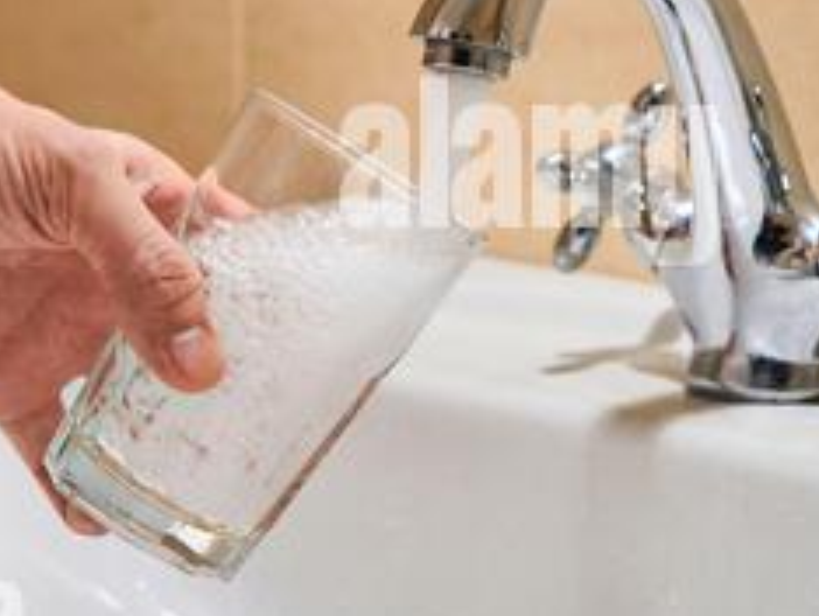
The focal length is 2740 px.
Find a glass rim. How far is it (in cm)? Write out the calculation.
Position in the image: (348, 155)
Endpoints: (246, 99), (484, 236)
Size in the image = √((484 − 246)² + (236 − 99)²) = 275 px
Physical size ≈ 6.8 cm
Depth = focal length × physical size / size in the image = 2740 × 6.8 / 275 = 67.8 cm
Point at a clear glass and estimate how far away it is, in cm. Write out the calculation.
Position in the image: (281, 341)
Endpoints: (138, 544), (372, 159)
Size in the image = √((372 − 138)² + (544 − 159)²) = 451 px
Physical size ≈ 11.0 cm
Depth = focal length × physical size / size in the image = 2740 × 11.0 / 451 = 66.8 cm
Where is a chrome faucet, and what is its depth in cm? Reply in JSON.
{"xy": [736, 159], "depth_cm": 82.8}
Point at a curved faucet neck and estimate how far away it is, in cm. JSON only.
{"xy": [684, 26], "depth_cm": 81.9}
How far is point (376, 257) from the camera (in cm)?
66.3
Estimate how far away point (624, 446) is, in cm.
83.0
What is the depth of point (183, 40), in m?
1.11
